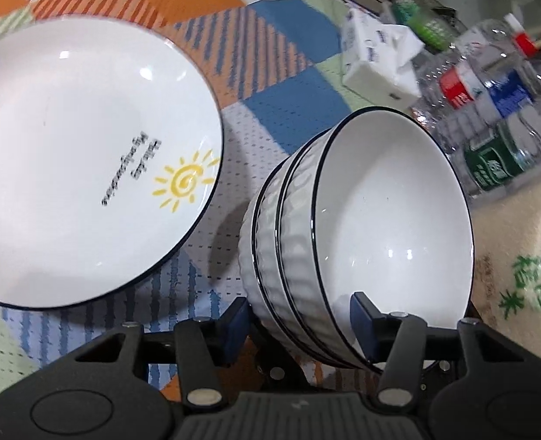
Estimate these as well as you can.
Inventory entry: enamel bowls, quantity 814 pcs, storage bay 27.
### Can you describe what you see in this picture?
Your black gripper is at a stack of white bowls with dark rims, next to a white plate with a sun drawing, on a colourful patchwork cloth with some plastic bottles at the upper right.

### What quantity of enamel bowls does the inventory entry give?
814 pcs

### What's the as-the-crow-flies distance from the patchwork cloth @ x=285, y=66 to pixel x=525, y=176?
289 millimeters

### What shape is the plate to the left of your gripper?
The plate is round.

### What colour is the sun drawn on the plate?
The sun drawn on the plate is yellow.

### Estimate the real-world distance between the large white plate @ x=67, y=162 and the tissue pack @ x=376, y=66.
321 millimeters

